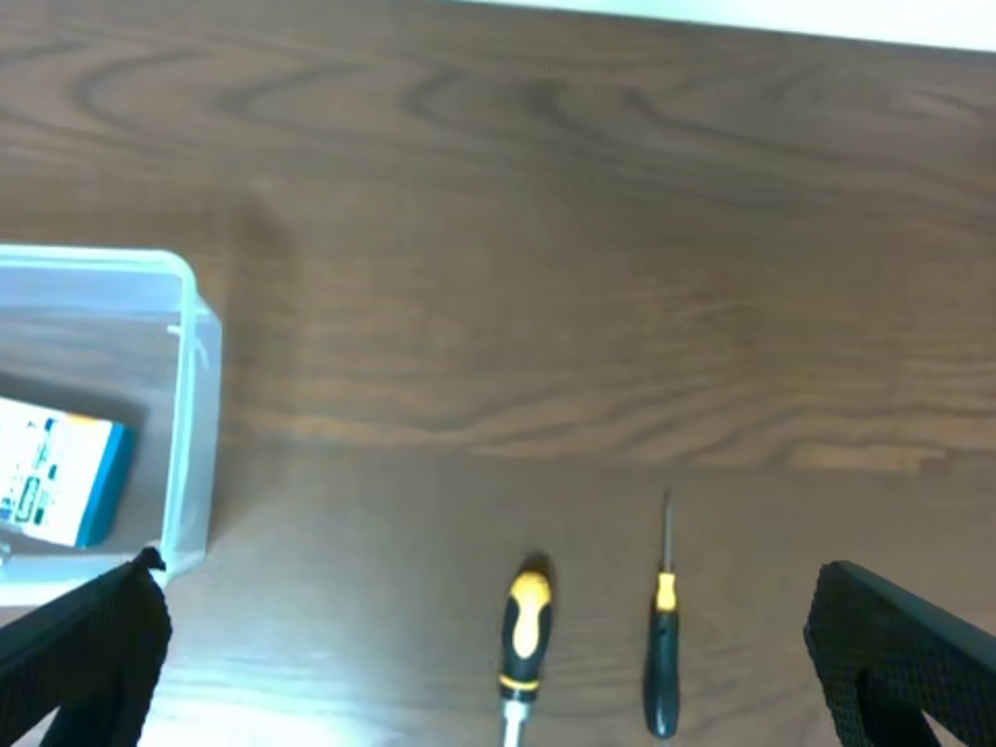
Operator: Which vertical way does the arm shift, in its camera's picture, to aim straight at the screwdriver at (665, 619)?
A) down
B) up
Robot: A
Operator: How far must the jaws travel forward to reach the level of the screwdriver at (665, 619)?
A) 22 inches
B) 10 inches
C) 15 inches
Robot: B
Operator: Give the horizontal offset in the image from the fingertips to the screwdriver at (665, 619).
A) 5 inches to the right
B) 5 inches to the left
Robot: A
